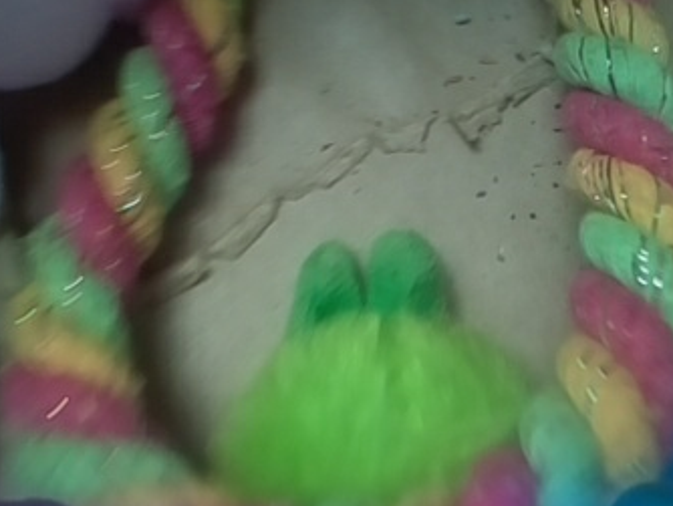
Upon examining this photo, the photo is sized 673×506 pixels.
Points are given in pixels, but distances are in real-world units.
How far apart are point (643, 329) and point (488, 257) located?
0.119ft

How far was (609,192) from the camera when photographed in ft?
0.32

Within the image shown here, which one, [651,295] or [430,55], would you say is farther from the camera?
[430,55]

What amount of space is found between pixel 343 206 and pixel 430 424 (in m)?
0.05

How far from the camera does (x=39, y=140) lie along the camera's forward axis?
119 mm

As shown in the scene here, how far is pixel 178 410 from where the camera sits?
0.11m

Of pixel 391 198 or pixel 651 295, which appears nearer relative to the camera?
pixel 651 295

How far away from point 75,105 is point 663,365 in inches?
4.14

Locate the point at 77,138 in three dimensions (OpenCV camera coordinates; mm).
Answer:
(-46, -21, 119)

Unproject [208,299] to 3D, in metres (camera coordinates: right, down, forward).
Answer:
(-0.023, 0.008, 0.119)

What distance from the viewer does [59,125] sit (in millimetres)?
120

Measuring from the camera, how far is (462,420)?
82 millimetres

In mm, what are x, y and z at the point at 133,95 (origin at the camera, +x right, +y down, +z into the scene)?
(-33, -26, 111)

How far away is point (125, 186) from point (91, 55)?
1.22 inches

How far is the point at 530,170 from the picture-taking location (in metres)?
0.12

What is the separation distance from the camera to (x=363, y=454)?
0.266 feet

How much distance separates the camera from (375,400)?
0.08 metres

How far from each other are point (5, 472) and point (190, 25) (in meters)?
0.08

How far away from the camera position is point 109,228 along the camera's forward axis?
0.10 m

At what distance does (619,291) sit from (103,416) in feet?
0.24
